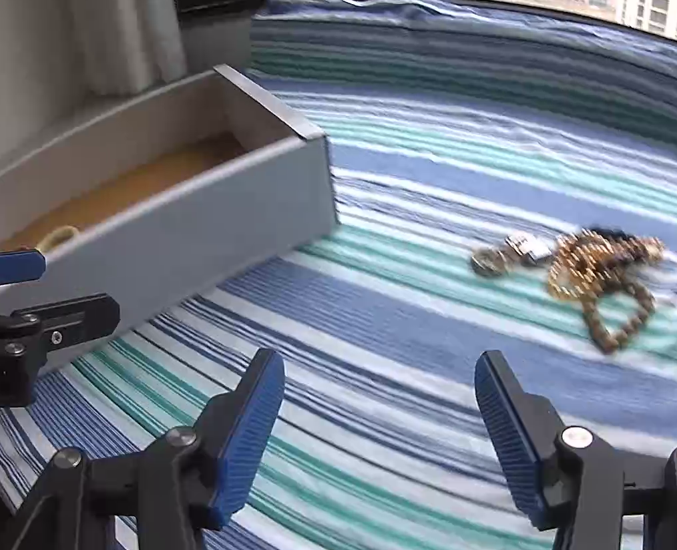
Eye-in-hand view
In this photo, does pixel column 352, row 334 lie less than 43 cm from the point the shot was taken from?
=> Yes.
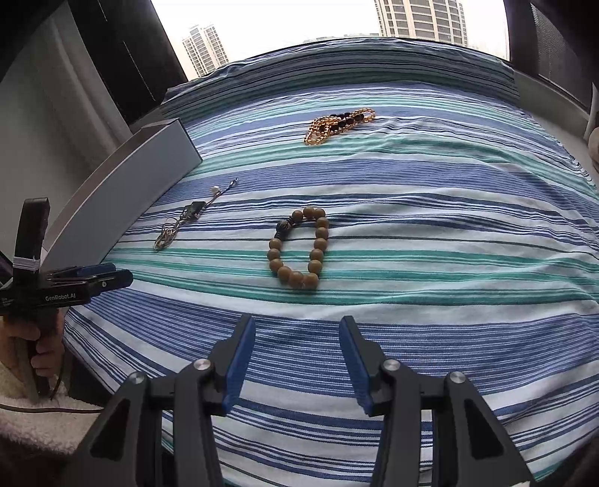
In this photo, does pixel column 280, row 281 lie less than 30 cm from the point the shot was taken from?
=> Yes.
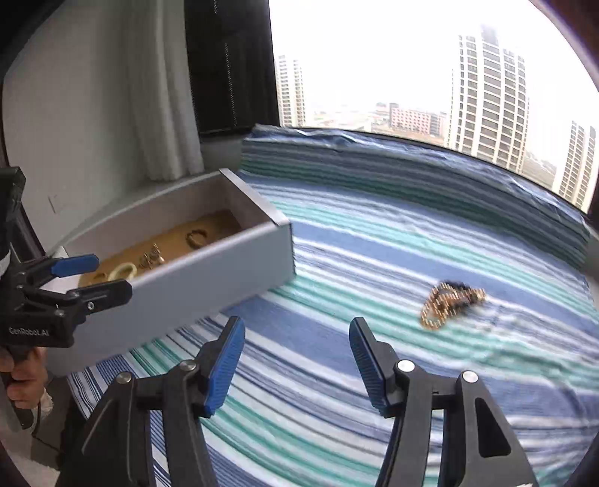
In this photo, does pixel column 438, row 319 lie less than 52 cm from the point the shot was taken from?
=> Yes.
